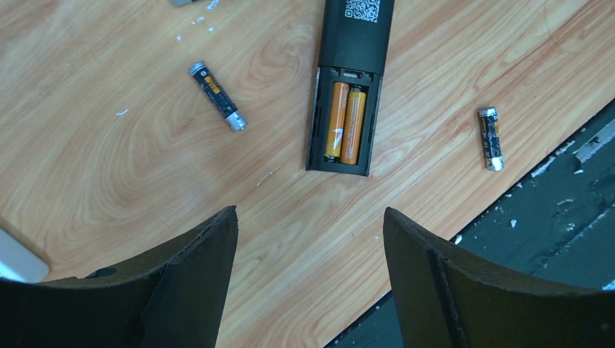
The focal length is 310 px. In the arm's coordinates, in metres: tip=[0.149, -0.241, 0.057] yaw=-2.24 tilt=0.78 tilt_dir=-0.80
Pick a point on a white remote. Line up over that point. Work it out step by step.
White remote: at (24, 268)
Going straight down, the gripper lands at: (299, 195)
Gap right in the image ≈ -0.149 m
Gap up in the image ≈ -0.036 m
Image right, in the arm's axes = (cos(yaw), sin(yaw)) = (cos(-2.24), sin(-2.24)) = (-0.620, -0.784)
Image up, in the arm's axes = (-sin(yaw), cos(yaw)) = (0.784, -0.620)
Move = gap right · image right + gap up · image up = -0.149 · (-0.620, -0.784) + (-0.036) · (0.784, -0.620) = (0.064, 0.139) m
Target = tip + move = (0.149, -0.241) + (0.064, 0.139) = (0.213, -0.102) m
Distance to move = √(0.064² + 0.139²) = 0.153 m
Already lined up (within 0.02 m)? 0.153 ≥ 0.02, so no
